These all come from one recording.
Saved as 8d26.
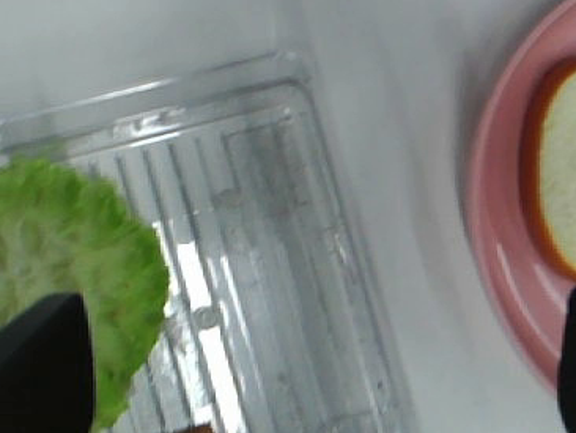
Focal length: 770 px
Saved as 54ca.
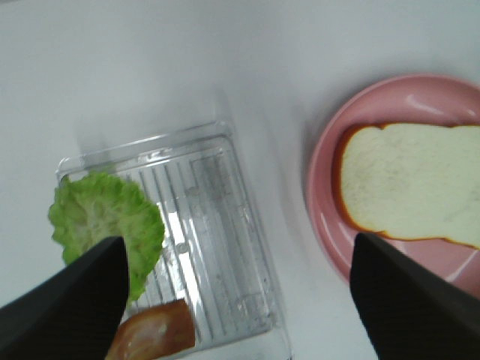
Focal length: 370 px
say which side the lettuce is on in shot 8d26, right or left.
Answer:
left
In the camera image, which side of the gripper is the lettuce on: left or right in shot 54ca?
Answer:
left
